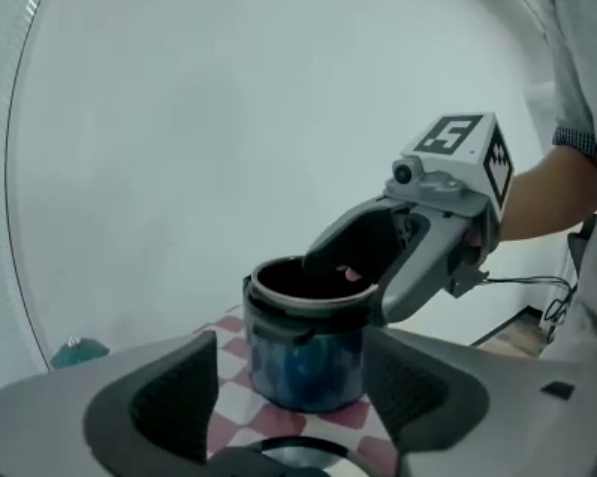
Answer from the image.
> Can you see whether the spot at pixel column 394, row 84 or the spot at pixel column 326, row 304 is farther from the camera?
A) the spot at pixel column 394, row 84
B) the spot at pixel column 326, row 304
A
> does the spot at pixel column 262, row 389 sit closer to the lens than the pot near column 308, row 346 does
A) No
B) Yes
A
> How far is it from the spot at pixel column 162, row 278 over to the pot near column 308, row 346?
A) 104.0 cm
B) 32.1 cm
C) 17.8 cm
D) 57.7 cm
D
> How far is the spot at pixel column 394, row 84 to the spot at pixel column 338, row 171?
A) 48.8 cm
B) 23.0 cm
A
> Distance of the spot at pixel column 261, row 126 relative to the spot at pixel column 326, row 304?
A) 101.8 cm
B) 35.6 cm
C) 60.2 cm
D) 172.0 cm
C
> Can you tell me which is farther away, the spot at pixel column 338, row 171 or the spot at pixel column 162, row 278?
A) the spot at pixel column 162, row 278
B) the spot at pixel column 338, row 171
B
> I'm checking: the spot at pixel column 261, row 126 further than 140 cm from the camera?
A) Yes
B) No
B
